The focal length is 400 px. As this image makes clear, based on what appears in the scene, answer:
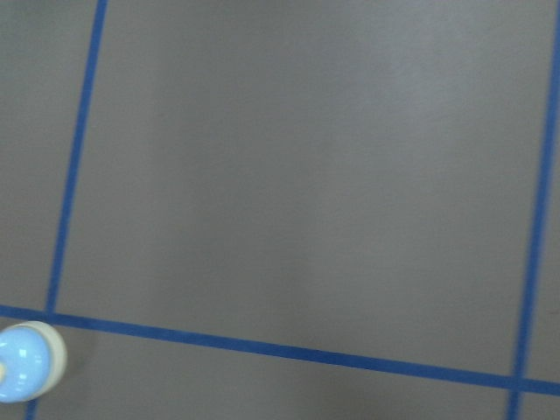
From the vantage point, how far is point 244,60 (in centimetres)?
38.0

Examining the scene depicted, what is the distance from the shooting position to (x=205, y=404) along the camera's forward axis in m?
0.36

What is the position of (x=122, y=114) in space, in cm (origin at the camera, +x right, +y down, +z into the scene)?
(-15.1, -9.0, 38.4)

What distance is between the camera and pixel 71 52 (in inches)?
15.45

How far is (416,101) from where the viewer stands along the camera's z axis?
367 millimetres

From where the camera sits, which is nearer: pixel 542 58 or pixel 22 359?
pixel 22 359

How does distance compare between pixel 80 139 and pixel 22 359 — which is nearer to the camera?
pixel 22 359

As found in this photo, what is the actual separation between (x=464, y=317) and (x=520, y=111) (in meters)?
0.19

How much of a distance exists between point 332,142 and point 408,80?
9.0 centimetres

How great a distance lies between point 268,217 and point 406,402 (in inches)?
7.94

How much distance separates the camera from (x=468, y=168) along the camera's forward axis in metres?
0.36

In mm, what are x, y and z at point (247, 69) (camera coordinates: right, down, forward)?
(-31, -131, 379)

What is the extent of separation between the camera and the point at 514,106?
1.185 ft

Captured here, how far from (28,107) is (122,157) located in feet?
0.36

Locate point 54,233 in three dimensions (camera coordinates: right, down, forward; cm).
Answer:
(-21.2, 2.3, 37.9)

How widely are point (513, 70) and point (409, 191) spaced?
144mm

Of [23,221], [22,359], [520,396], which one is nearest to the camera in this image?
[22,359]

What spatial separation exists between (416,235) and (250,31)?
9.63 inches

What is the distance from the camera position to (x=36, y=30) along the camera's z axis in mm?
397

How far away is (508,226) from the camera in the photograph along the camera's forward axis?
1.167ft

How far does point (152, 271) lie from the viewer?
1.214 ft

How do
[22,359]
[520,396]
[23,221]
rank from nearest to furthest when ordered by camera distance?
[22,359]
[520,396]
[23,221]

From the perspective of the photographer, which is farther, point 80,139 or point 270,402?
point 80,139
